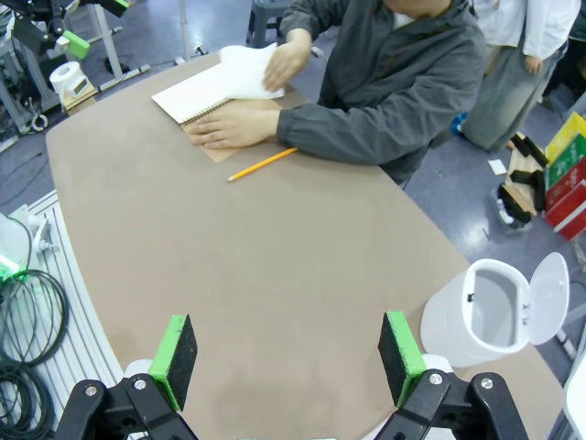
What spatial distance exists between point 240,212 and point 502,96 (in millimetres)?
1822

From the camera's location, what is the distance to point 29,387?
492 millimetres

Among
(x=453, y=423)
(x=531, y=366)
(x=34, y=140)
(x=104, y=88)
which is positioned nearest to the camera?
(x=453, y=423)

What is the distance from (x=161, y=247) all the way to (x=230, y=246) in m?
0.120

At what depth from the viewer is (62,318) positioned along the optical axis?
0.576m

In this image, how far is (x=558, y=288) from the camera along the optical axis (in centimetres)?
30.6

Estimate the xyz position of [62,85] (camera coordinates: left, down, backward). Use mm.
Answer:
(963, -599, -1058)

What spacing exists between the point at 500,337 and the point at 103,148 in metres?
0.844

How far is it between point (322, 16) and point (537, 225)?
1941mm

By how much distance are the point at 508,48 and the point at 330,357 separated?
1.834m

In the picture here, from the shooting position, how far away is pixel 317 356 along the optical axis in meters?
0.473

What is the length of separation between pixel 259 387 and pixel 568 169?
2.373 metres

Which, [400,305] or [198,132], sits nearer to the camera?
[400,305]

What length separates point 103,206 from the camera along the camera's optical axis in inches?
22.28

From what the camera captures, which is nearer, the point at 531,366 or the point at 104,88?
the point at 531,366

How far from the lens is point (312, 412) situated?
43.1 centimetres

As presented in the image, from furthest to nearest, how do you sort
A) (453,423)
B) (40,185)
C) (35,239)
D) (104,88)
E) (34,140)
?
(104,88) > (34,140) > (40,185) > (35,239) > (453,423)

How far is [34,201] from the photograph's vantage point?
155.8 cm

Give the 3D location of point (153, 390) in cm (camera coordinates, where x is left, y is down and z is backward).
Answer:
(4.2, 4.9, -8.6)

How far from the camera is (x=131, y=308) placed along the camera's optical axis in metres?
0.482

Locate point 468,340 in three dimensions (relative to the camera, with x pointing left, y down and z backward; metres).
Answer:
(-0.228, 0.145, -0.375)

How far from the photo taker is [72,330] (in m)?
0.581
